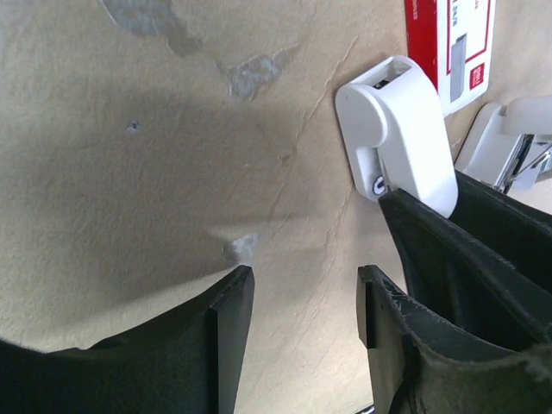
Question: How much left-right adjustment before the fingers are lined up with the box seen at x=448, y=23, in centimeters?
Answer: 5.5 centimeters right

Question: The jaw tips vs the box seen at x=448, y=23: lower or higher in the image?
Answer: lower

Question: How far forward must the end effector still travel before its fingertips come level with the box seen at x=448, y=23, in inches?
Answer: approximately 2.7 inches

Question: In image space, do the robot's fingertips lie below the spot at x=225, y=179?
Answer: yes

